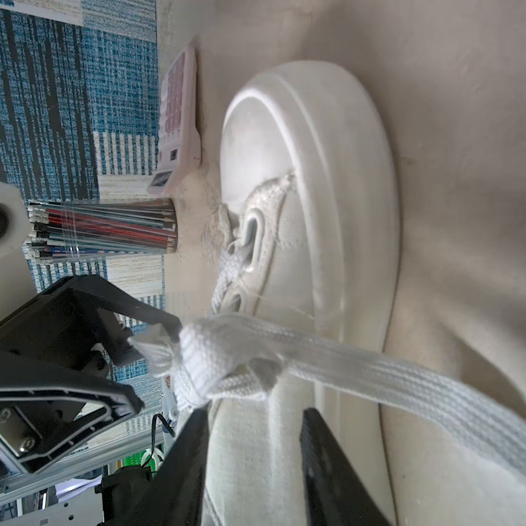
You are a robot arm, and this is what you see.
(1) Relative to my fingertips, how far to the side is the pink calculator at pixel <179, 141>, in mm?
Solution: 75 mm to the left.
(2) Relative to my fingertips, how far to the side is the white sneaker at pixel <310, 260>, in mm?
Solution: 21 mm to the right.
(3) how far is the white sneaker at pixel <310, 260> in front of gripper along the direction its pointing
Answer in mm.
Solution: 33 mm.
(4) Along the tool's pointing axis, how far past the tip is the pink calculator at pixel <179, 141>, in mm?
Solution: 267 mm.
